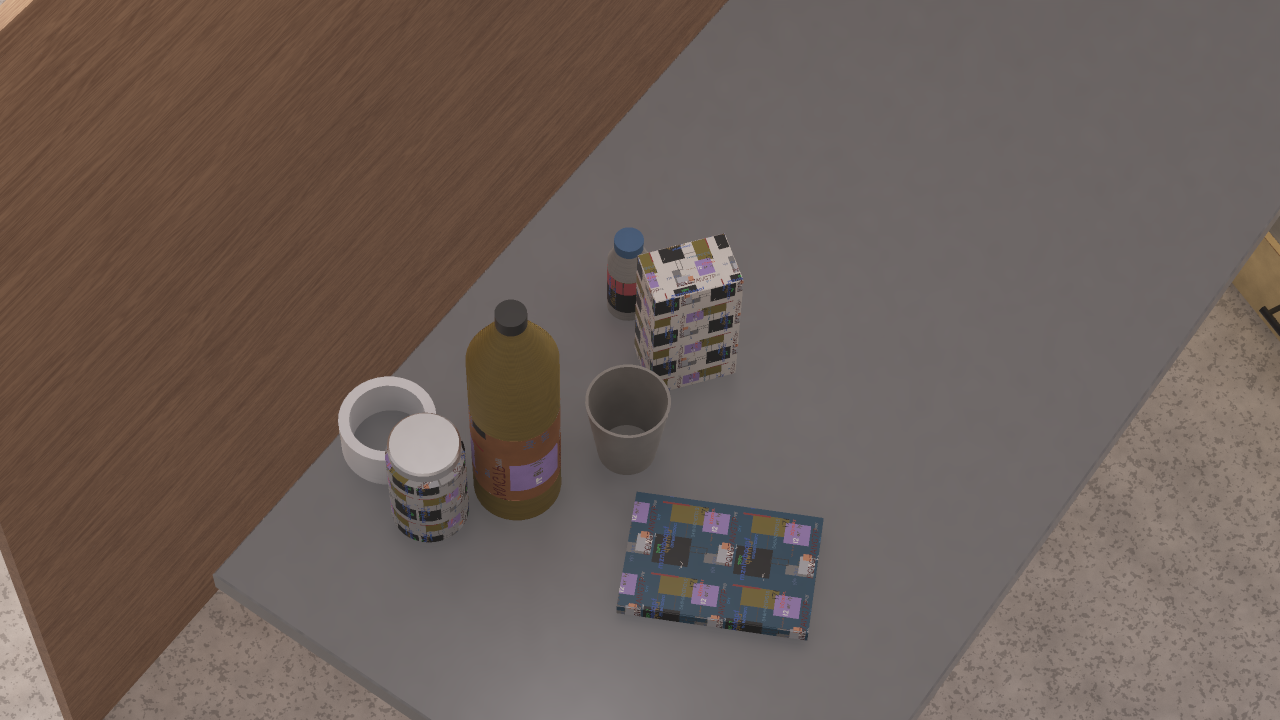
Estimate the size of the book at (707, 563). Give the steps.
Real span ≈ 18.7 cm
Endpoints: (626, 552), (815, 579)
Apparent span = sqrt((815 - 626)^2 + (579 - 552)^2) = 191 px
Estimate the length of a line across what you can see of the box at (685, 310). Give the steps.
Real span ≈ 10.3 cm
Endpoints: (636, 309), (740, 312)
Apparent span = sqrt((740 - 636)^2 + (312 - 309)^2) = 104 px
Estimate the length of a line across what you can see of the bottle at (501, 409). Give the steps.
Real span ≈ 8.5 cm
Endpoints: (469, 410), (559, 409)
Apparent span = sqrt((559 - 469)^2 + (410 - 409)^2) = 90 px
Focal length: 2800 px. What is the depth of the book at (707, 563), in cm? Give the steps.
Depth = focal length * real span / apparent span = 2800 * 18.7 / 191 = 274.1 cm
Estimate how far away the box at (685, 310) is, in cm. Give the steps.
Depth = focal length * real span / apparent span = 2800 * 10.3 / 104 = 277.3 cm
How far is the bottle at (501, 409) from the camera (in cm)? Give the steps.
Depth = focal length * real span / apparent span = 2800 * 8.5 / 90 = 264.4 cm
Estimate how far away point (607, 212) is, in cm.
297.8
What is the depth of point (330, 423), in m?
3.662
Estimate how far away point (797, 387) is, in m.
2.867
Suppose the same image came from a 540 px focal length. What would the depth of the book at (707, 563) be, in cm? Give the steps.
Depth = focal length * real span / apparent span = 540 * 18.7 / 191 = 52.9 cm
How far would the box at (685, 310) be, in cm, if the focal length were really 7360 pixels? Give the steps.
Depth = focal length * real span / apparent span = 7360 * 10.3 / 104 = 728.9 cm
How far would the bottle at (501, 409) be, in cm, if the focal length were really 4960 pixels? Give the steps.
Depth = focal length * real span / apparent span = 4960 * 8.5 / 90 = 468.4 cm
